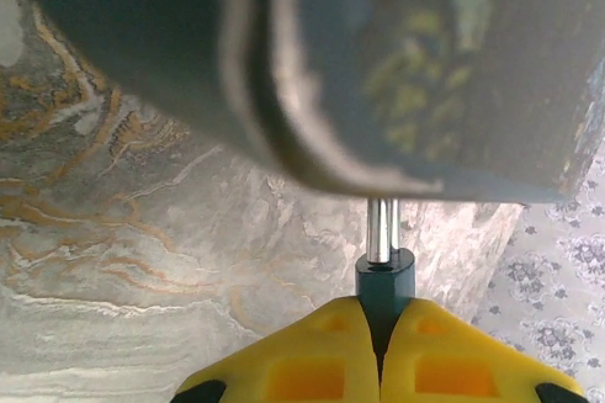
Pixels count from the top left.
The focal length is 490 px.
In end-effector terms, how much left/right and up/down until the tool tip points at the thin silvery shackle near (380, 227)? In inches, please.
right 0.0 inches / up 0.8 inches
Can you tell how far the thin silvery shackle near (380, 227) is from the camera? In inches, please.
3.5 inches
